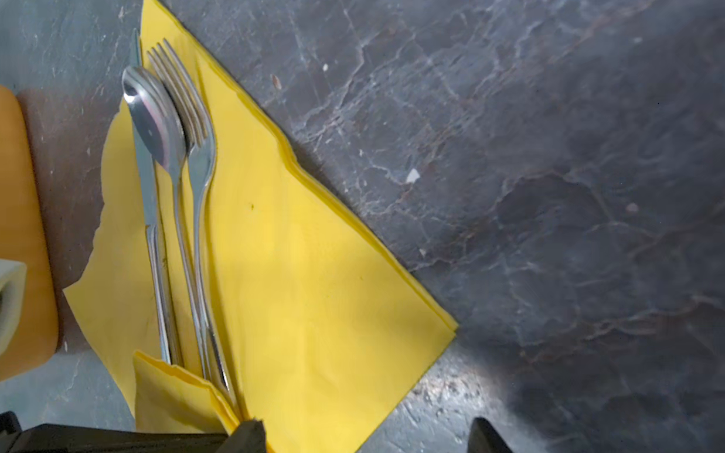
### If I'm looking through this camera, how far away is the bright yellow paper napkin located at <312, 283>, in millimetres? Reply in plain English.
The distance between the lens and the bright yellow paper napkin located at <312, 283> is 140 mm.

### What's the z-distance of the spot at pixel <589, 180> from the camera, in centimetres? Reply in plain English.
The camera is separated from the spot at pixel <589, 180> by 9 cm.

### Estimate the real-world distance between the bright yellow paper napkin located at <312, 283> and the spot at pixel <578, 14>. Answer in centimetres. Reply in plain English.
In the real scene, the bright yellow paper napkin located at <312, 283> and the spot at pixel <578, 14> are separated by 11 cm, point to point.

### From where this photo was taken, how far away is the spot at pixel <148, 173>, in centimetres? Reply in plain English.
Measured from the camera, the spot at pixel <148, 173> is 20 cm away.

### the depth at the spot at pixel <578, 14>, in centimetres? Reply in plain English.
The estimated depth of the spot at pixel <578, 14> from the camera is 9 cm.

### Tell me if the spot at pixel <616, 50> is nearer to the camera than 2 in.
No

